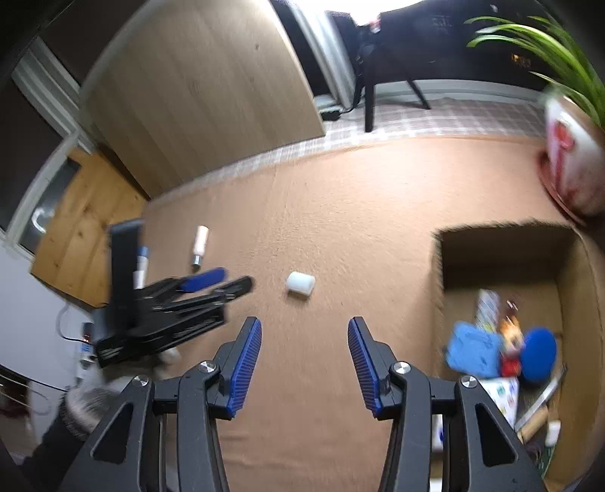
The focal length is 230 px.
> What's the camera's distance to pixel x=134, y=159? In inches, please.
18.6in
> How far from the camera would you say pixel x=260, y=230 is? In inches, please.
13.0in
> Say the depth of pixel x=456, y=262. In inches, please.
7.4in
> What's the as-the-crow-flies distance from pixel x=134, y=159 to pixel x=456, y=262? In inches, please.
28.8in
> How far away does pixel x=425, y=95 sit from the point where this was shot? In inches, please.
13.6in
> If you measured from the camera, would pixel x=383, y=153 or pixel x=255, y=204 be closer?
Pixel x=383, y=153
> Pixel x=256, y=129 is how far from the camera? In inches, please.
15.5in
